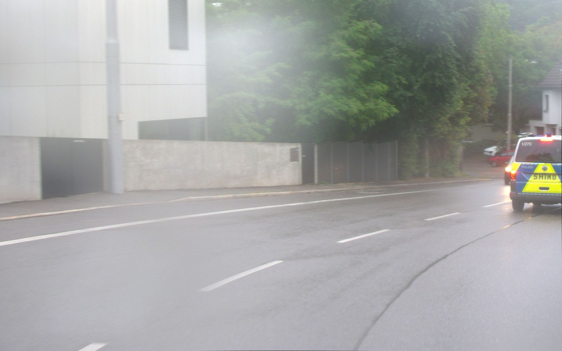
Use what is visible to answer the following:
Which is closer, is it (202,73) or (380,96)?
(202,73)

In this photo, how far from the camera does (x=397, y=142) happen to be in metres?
45.8

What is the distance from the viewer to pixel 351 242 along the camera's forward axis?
16.8m

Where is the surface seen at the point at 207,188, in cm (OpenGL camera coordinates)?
(-208, -49, -2901)

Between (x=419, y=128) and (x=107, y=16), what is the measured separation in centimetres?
1998

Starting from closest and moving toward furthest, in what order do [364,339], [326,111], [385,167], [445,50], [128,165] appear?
[364,339], [128,165], [326,111], [445,50], [385,167]

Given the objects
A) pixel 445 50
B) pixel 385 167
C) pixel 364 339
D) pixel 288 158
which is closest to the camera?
pixel 364 339

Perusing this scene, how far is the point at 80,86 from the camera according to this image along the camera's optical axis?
26.5 m

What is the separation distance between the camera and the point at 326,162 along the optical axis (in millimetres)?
37660

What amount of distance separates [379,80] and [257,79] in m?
6.52

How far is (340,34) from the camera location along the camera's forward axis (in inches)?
1483

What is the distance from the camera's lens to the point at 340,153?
39.1 m

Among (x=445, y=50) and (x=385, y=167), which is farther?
(x=385, y=167)

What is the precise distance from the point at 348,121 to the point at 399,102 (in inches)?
91.0

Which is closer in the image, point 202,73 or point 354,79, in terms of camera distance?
point 202,73

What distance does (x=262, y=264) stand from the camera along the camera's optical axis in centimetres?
1357

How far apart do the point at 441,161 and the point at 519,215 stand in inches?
1091

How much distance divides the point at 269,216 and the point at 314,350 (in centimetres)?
1344

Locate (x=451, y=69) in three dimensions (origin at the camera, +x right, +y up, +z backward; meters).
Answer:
(6.76, 3.98, -39.30)

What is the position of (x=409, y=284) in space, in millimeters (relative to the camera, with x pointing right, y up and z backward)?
(1575, -1351, -12162)

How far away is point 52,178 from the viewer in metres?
22.3

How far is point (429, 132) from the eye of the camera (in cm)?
4834

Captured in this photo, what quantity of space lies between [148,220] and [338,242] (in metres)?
4.50
